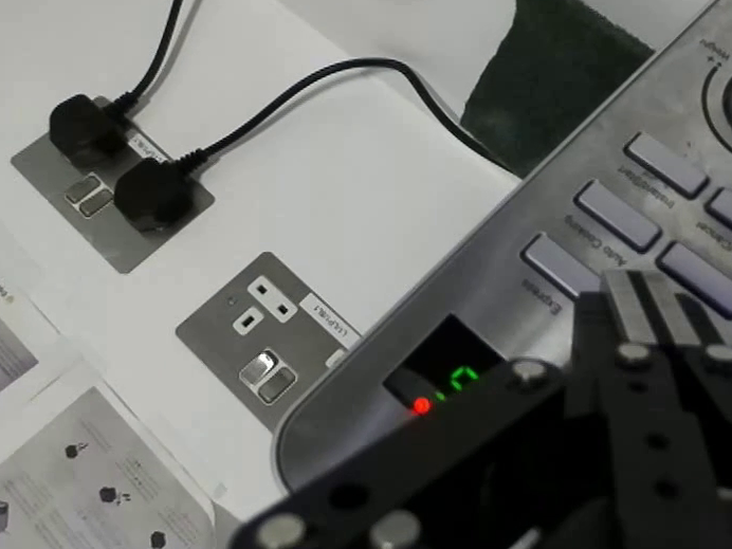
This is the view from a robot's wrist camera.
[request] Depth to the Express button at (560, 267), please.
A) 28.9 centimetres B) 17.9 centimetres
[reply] B
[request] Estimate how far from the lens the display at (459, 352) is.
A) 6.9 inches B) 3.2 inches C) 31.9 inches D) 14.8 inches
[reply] A
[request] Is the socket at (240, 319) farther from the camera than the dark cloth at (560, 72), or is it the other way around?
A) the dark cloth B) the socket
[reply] B
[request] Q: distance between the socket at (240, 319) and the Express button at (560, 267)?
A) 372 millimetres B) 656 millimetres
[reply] A
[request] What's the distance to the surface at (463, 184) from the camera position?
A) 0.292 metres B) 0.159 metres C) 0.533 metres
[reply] C
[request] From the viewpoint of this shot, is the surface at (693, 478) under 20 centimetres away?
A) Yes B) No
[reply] A
